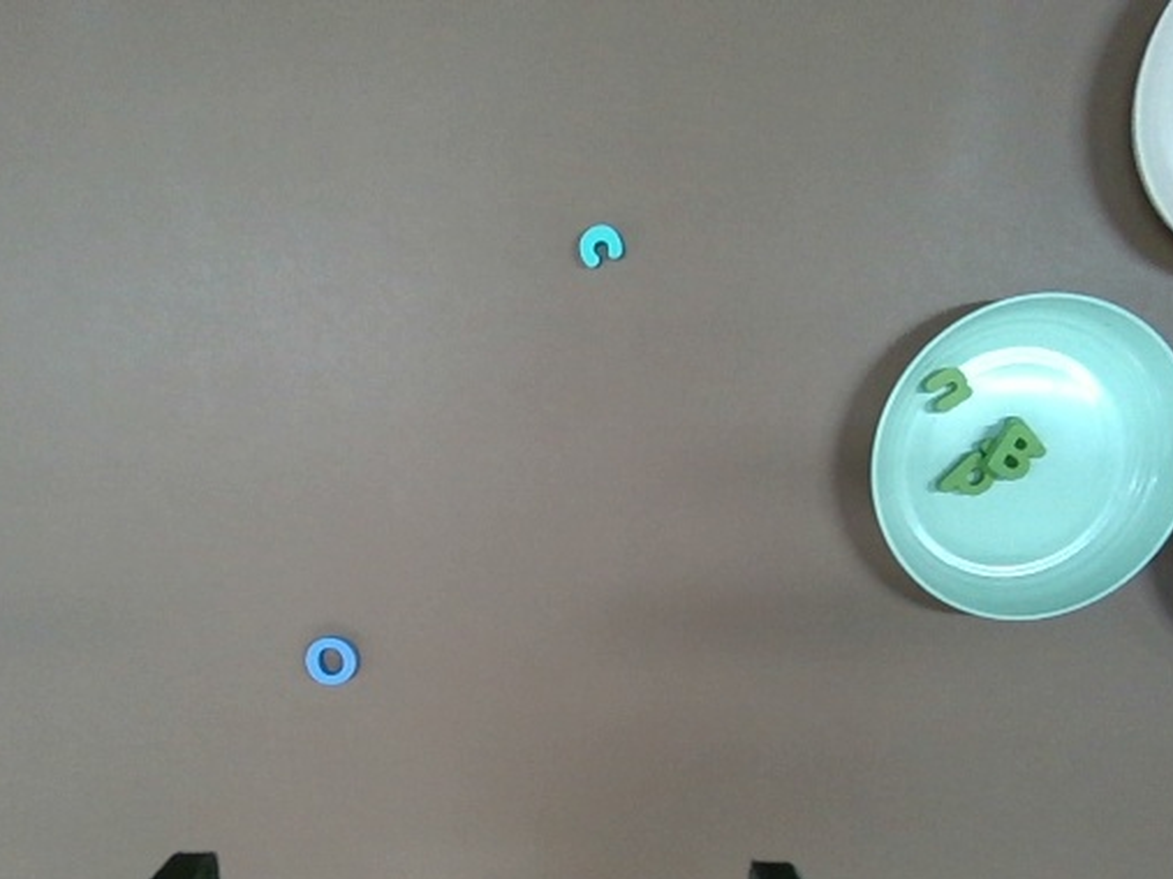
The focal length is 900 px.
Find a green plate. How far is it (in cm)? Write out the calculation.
Location: (1056, 526)
Edges: (1035, 294), (1035, 616)
Apparent span = 616 − 294 = 322 px
Real span ≈ 19.7 cm
Depth = focal length × real span / apparent span = 900 × 19.7 / 322 = 55.1 cm
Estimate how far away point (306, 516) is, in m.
0.576
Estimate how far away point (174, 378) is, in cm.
55.8
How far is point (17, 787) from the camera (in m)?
0.616
